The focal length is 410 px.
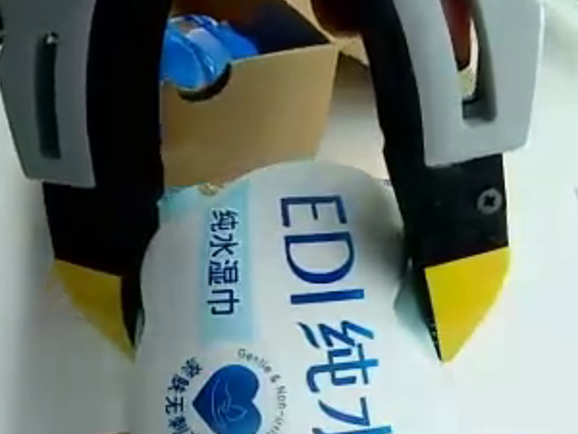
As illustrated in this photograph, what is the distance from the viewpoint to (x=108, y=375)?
6.95 inches

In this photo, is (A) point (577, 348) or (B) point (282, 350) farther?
(A) point (577, 348)

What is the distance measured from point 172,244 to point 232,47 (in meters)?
0.187

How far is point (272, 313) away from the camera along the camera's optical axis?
8.7cm

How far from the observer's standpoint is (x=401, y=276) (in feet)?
0.310

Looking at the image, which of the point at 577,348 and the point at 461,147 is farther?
the point at 577,348

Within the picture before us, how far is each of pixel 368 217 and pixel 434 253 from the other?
0.090 ft

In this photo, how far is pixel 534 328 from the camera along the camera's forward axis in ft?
0.699

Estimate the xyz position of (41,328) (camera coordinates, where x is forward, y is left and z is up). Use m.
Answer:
(0.185, 0.135, -0.057)

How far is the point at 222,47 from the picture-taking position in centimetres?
24.2

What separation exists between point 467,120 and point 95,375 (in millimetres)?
193

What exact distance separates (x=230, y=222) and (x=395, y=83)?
5.5 cm

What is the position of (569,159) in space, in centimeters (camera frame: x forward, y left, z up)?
(32.4, -26.8, 6.1)

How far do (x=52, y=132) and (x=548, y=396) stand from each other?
10.27 inches

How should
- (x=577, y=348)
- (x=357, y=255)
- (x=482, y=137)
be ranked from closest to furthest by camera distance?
(x=482, y=137)
(x=357, y=255)
(x=577, y=348)

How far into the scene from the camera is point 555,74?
1.432ft

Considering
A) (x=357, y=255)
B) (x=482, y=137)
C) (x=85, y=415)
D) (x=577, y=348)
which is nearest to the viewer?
(x=482, y=137)

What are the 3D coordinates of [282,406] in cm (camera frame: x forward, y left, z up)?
(7.4, 0.2, -3.7)

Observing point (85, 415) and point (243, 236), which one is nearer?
point (243, 236)

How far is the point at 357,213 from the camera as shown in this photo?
10.5 cm

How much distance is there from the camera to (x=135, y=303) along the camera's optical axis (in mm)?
99

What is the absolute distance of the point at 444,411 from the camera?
7.6 cm

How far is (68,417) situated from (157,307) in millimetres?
129
